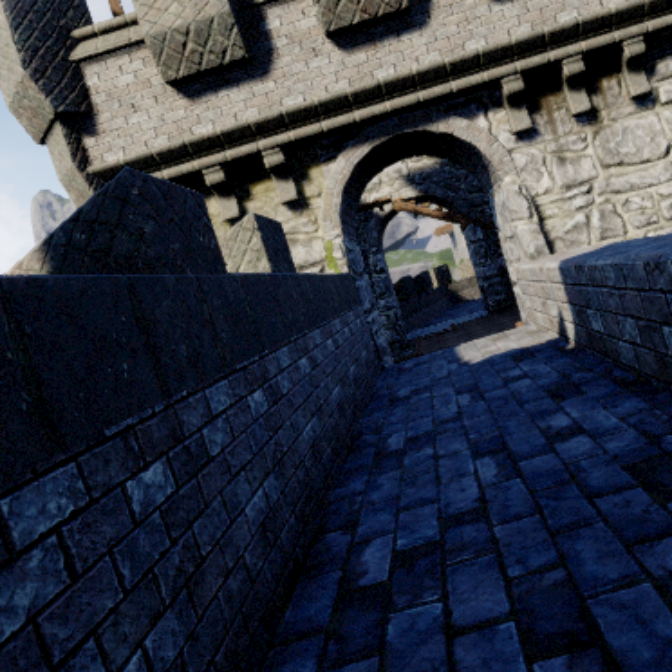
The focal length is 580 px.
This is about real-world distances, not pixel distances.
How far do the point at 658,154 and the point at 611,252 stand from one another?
506cm

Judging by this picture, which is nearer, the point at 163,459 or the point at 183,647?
the point at 183,647

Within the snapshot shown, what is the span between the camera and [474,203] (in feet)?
55.8

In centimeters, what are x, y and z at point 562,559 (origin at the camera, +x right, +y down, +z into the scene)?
(100, 98, 245)

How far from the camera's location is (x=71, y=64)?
957 cm

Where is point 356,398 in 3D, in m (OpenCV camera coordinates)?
(0.27, 0.71, 6.68)

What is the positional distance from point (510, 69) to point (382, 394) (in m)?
5.50

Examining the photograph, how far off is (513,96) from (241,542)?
841 cm

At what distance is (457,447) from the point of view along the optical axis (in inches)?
174

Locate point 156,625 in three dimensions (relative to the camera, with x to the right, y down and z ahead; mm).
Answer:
(-554, 921, 1983)

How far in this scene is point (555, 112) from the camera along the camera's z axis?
9.00 meters

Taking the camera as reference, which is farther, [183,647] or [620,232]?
[620,232]

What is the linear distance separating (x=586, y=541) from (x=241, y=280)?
253 cm

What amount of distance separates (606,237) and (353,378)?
5.31m

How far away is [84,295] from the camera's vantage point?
213 centimetres

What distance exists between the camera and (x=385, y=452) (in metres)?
4.99

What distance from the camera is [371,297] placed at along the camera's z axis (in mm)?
11212

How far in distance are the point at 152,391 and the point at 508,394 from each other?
3879mm

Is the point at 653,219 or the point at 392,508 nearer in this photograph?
the point at 392,508

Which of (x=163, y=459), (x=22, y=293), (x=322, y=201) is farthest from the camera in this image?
(x=322, y=201)

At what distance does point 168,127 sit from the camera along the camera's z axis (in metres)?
9.52

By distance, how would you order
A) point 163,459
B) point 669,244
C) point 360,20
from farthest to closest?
point 360,20 > point 669,244 > point 163,459

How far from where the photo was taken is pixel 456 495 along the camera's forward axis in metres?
3.51
